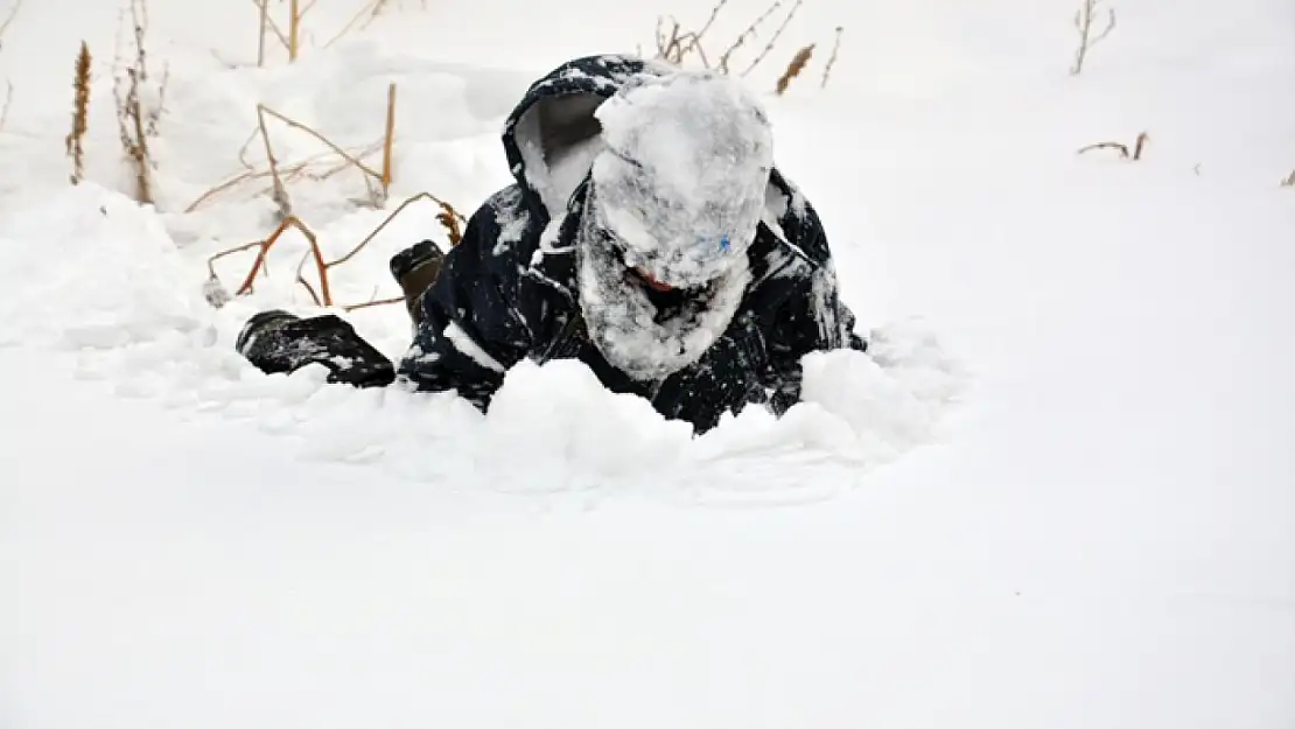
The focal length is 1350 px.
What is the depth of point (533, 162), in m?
1.606
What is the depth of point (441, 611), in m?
1.177
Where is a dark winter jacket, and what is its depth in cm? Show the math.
Pixel: (543, 296)
Edges: (461, 243), (861, 340)
Size in the image = √((861 - 461)² + (340 - 243)²) = 412 px
True size ≈ 51.9 cm
Depth = focal length · true size / size in the image = 1350 · 51.9 / 412 = 170.1 cm
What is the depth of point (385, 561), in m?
1.239
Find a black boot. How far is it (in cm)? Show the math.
Pixel: (313, 345)
Edges: (239, 331), (393, 367)
Size in the image = √((393 - 239)² + (367 - 331)²) = 158 px
True size ≈ 21.6 cm
Depth = focal length · true size / size in the image = 1350 · 21.6 / 158 = 184.6 cm
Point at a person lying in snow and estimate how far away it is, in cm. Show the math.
Pixel: (615, 258)
Edges: (237, 345), (817, 216)
Size in the image = √((817 - 237)² + (345 - 216)²) = 594 px
True size ≈ 70.6 cm
Depth = focal length · true size / size in the image = 1350 · 70.6 / 594 = 160.5 cm
